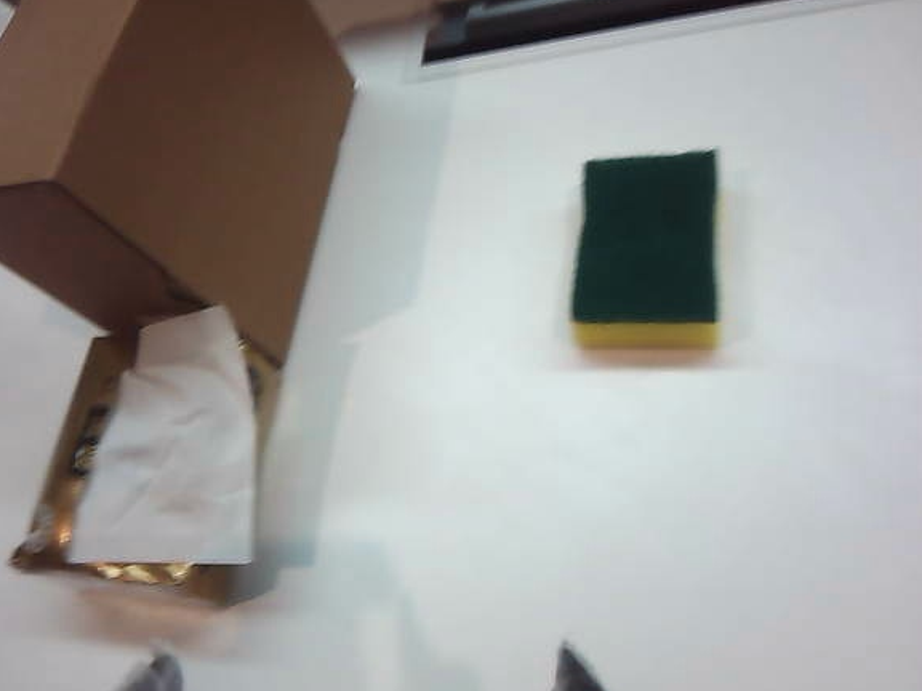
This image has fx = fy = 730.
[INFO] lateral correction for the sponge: right: 10.7 cm
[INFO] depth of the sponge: 36.6 cm
